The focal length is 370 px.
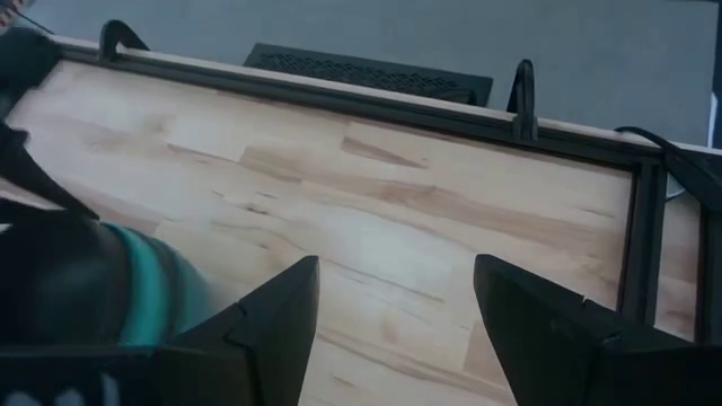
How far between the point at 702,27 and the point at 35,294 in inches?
80.39

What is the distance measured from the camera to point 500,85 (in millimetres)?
760

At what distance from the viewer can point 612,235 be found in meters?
0.333

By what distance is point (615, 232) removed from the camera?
333mm

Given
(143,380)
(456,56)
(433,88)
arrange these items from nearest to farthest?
(143,380) → (433,88) → (456,56)

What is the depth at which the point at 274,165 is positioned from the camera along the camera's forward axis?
0.435 metres

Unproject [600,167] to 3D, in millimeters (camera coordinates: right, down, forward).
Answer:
(237, -38, 361)

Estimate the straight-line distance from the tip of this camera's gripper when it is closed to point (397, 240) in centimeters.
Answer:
26.1

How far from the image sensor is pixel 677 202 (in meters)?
0.330

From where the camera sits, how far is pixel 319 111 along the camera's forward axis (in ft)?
1.495

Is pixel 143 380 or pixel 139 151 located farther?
pixel 139 151

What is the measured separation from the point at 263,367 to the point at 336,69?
0.860m

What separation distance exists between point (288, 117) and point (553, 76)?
1330mm

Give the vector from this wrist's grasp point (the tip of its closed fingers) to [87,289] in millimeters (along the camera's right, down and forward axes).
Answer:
(-183, 34, 119)

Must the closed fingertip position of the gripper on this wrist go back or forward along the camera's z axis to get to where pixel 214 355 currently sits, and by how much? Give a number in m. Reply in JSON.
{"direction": "back", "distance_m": 0.061}

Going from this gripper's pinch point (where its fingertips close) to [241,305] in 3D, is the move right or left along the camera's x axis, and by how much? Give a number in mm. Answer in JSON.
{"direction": "left", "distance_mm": 35}

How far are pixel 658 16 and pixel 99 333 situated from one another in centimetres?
200.6

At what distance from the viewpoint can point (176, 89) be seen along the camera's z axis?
52.0 centimetres

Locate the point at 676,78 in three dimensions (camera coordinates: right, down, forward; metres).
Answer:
(1.147, -0.463, 1.322)

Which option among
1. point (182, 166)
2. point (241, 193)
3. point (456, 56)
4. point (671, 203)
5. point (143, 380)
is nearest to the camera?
point (143, 380)

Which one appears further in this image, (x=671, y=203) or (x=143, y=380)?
(x=671, y=203)

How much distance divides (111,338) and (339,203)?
232 mm

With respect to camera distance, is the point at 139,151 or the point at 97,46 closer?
the point at 139,151

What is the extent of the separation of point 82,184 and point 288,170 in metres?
0.288

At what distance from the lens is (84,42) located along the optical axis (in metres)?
0.586

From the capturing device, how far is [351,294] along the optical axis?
13.99 inches

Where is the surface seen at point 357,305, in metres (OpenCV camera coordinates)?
(-0.005, 0.096, 0.350)
